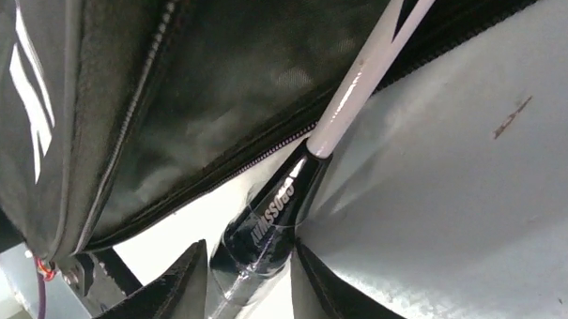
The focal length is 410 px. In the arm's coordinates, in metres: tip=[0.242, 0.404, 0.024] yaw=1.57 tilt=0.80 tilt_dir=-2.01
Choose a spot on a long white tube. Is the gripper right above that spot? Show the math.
Long white tube: pixel (381, 48)
Spot straight below the gripper: (249, 251)
Gap right in the image ≈ 0.035 m
Gap up in the image ≈ 0.076 m
Image right, in the arm's axes = (cos(yaw), sin(yaw)) = (cos(1.57), sin(1.57)) = (0.001, 1.000)
Image up, in the arm's axes = (-sin(yaw), cos(yaw)) = (-1.000, 0.001)
Move = gap right · image right + gap up · image up = 0.035 · (0.001, 1.000) + 0.076 · (-1.000, 0.001) = (-0.076, 0.035) m
New position = tip + move = (0.242, 0.404) + (-0.076, 0.035) = (0.166, 0.439) m
Length of the move = √((-0.076)² + 0.035²) = 0.084 m
Lined up (within 0.02 m)? 0.084 ≥ 0.02, so no
